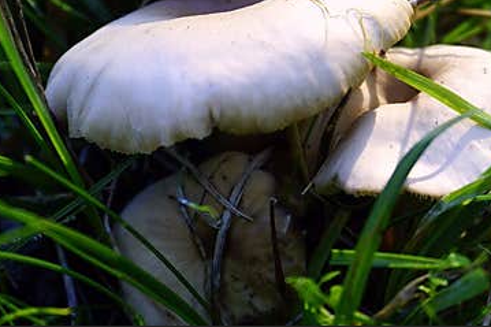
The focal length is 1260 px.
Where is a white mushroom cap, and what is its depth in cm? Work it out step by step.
Position in the image: (224, 59)
Opposite edges: (52, 106), (410, 10)
Apparent span = √((410 − 52)² + (106 − 10)²) = 371 px
Real span ≈ 7.3 cm
Distance = focal length × real span ÷ apparent span = 1260 × 7.3 ÷ 371 = 24.8 cm
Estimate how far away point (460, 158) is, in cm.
25.1
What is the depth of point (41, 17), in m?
0.305
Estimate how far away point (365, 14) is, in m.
0.254
